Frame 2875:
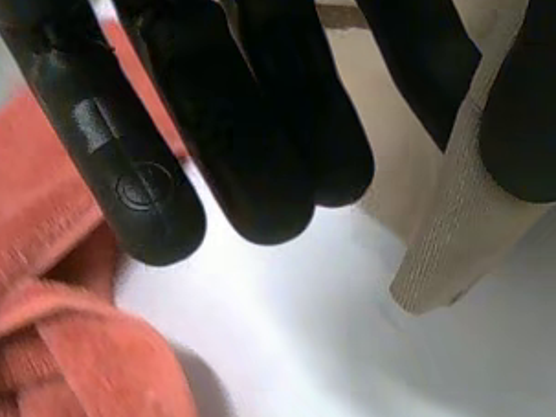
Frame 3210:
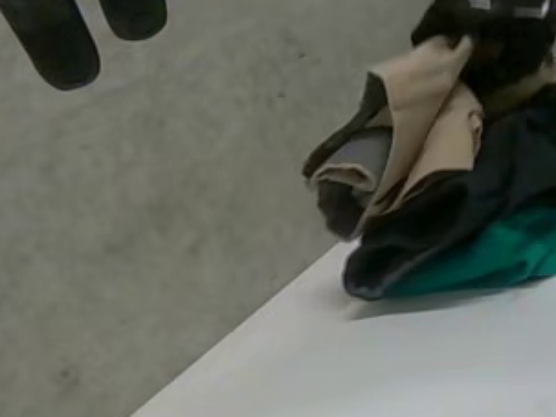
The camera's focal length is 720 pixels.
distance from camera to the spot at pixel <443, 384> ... 0.49 m.
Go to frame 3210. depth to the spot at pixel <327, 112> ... 1.02 m.
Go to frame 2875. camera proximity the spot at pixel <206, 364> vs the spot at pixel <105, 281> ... The spot at pixel <206, 364>.
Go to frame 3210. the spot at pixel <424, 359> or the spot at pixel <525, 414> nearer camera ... The spot at pixel <525, 414>.
